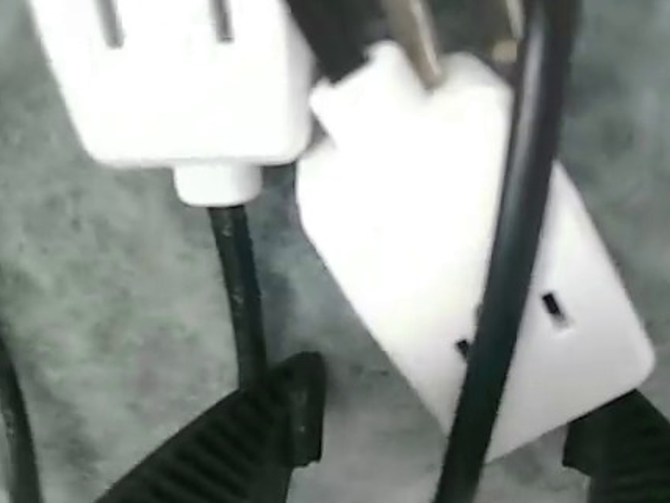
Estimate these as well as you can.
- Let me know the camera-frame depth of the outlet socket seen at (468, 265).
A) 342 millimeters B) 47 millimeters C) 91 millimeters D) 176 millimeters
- C
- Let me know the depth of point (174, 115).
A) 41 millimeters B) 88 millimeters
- B
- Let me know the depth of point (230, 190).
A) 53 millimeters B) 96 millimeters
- B
